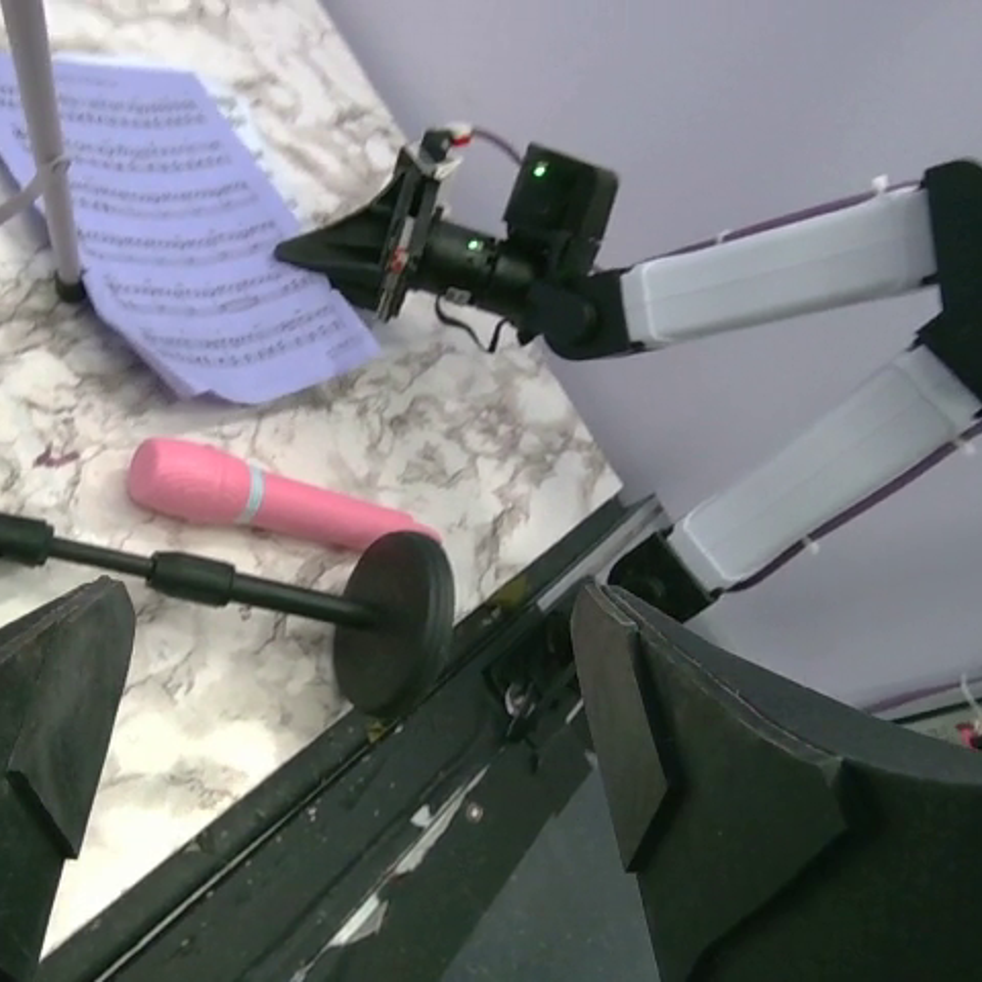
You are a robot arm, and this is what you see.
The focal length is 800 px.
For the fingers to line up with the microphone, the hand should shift 10.4 centimetres to the left.
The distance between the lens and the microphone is 43.6 centimetres.
